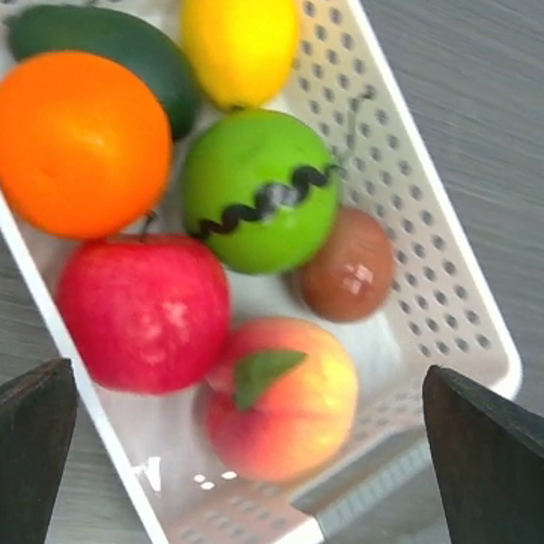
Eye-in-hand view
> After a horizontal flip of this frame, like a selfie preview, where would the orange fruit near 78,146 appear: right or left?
right
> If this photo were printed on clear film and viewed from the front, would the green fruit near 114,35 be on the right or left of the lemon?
left
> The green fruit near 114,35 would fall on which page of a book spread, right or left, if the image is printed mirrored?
right
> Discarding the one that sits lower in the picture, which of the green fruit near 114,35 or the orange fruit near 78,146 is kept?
the green fruit
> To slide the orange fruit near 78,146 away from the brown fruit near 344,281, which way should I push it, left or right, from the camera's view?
left
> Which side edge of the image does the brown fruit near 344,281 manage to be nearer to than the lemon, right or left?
right
